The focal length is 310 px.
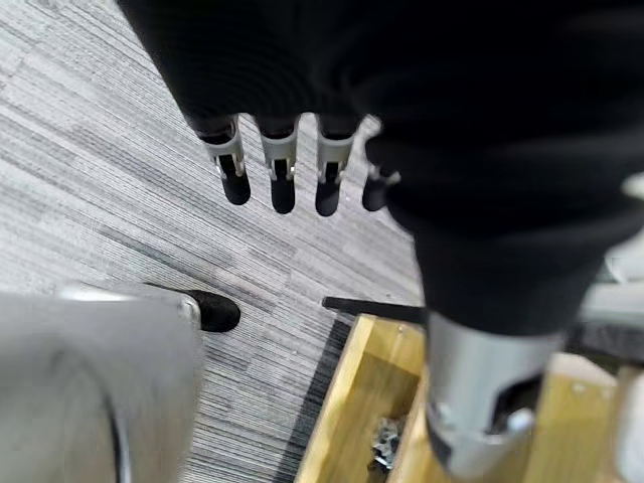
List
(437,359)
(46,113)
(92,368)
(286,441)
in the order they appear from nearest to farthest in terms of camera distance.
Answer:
(437,359) → (92,368) → (46,113) → (286,441)

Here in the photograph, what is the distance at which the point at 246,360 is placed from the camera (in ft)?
1.80

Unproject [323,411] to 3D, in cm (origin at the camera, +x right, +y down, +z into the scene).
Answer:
(-1.0, 24.1, 50.5)

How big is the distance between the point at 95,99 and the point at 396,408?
27.24 inches

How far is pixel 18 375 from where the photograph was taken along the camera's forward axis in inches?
3.04

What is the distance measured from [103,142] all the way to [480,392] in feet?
1.98

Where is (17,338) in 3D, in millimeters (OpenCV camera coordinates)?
(-86, 21, 85)

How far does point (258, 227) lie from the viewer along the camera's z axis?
1.860 ft

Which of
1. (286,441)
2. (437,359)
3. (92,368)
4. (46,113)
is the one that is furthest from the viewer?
(286,441)

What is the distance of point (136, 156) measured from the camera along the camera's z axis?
49.8 centimetres

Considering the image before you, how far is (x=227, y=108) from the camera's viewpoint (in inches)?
3.01

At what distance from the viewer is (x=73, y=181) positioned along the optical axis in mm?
465

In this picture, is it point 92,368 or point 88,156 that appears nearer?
point 92,368

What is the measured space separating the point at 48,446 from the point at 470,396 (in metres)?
0.10

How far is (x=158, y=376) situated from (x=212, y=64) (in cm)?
12.1

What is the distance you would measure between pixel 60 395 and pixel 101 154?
524mm

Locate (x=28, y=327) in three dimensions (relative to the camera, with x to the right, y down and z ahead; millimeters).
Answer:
(-90, 20, 93)

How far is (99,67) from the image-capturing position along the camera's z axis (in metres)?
0.48

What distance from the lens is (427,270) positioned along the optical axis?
6.0cm

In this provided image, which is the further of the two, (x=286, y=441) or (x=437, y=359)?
(x=286, y=441)

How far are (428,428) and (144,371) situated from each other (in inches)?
4.16

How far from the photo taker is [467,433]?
70 mm
